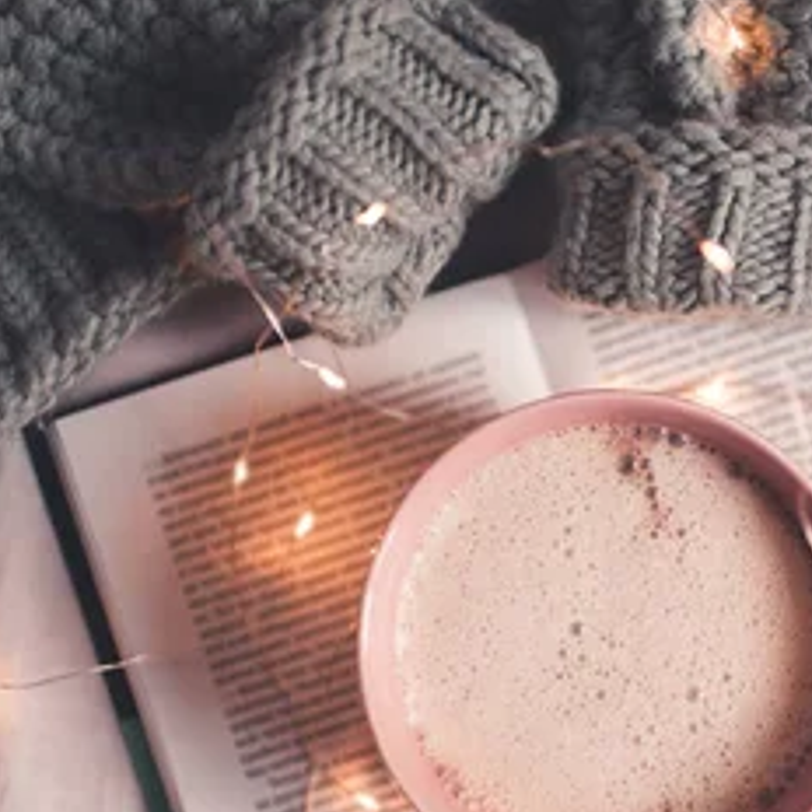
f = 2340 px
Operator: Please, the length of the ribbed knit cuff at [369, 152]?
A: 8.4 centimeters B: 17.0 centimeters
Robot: A
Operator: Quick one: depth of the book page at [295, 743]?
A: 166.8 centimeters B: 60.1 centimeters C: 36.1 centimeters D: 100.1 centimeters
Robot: B
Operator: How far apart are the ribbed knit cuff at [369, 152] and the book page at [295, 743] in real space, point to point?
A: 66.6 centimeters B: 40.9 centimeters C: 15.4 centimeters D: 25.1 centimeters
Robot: C
